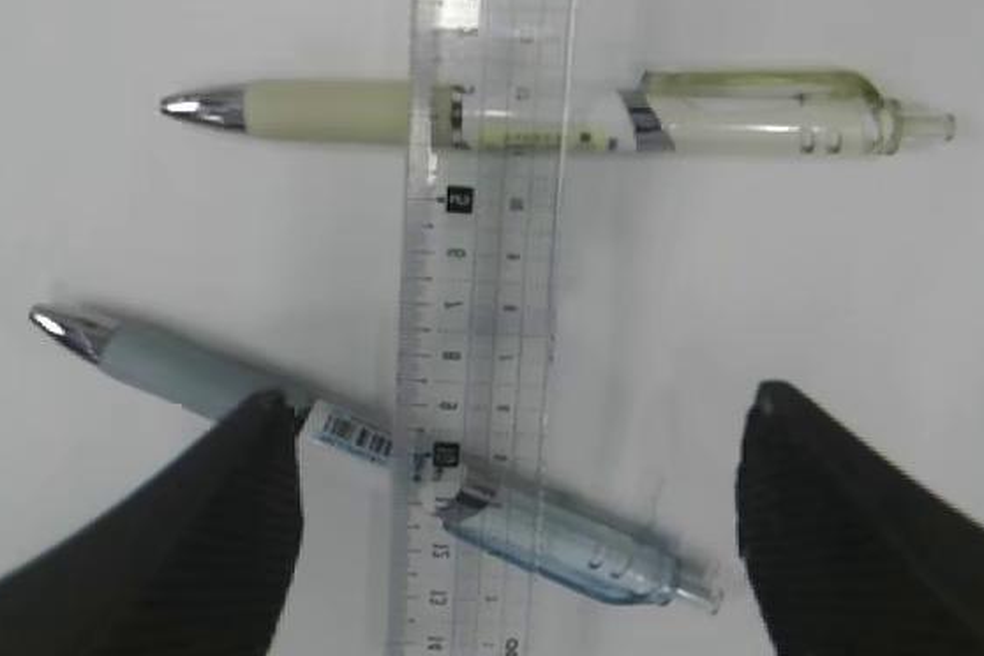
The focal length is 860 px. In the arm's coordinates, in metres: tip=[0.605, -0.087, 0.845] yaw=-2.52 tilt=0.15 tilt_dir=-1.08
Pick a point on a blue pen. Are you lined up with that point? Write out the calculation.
Blue pen: at (556, 536)
Going straight down, the gripper lands at: (506, 298)
Gap right in the image ≈ 0.011 m
Gap up in the image ≈ -0.051 m
Image right, in the arm's axes = (cos(yaw), sin(yaw)) = (cos(-2.52), sin(-2.52)) = (-0.813, -0.582)
Image up, in the arm's axes = (-sin(yaw), cos(yaw)) = (0.582, -0.813)
Move = gap right × image right + gap up × image up = 0.011 × (-0.813, -0.582) + (-0.051) × (0.582, -0.813) = (-0.039, 0.035) m
Target = tip + move = (0.605, -0.087) + (-0.039, 0.035) = (0.566, -0.052) m
Length of the move = √((-0.039)² + 0.035²) = 0.052 m
Lined up (within 0.02 m)? 0.052 ≥ 0.02, so no
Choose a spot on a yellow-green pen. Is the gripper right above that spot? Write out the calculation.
Yellow-green pen: at (344, 111)
Going straight down, the gripper lands at: (506, 298)
Gap right in the image ≈ -0.029 m
Gap up in the image ≈ 0.035 m
Image right, in the arm's axes = (cos(yaw), sin(yaw)) = (cos(-2.52), sin(-2.52)) = (-0.813, -0.582)
Image up, in the arm's axes = (-sin(yaw), cos(yaw)) = (0.582, -0.813)
Move = gap right × image right + gap up × image up = -0.029 × (-0.813, -0.582) + 0.035 × (0.582, -0.813) = (0.044, -0.012) m
Target = tip + move = (0.605, -0.087) + (0.044, -0.012) = (0.649, -0.099) m
Length of the move = √(0.044² + (-0.012)²) = 0.046 m
Lined up (within 0.02 m)? 0.046 ≥ 0.02, so no
